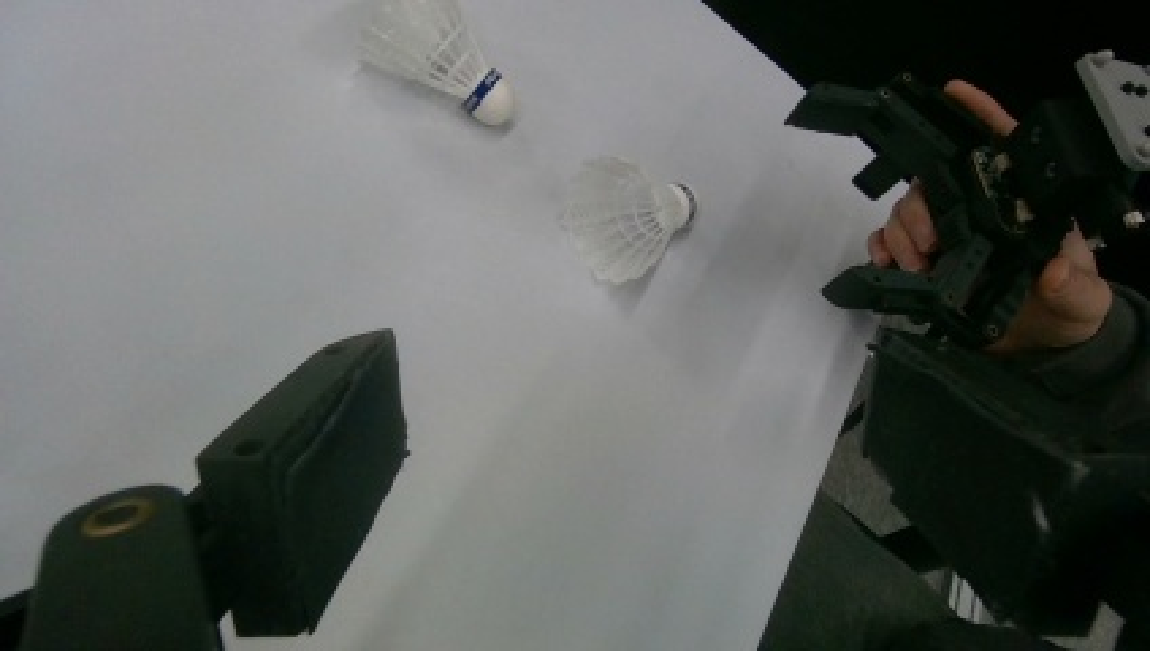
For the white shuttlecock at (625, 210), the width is 6.2 cm.
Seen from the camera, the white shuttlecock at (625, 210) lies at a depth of 33.1 cm.
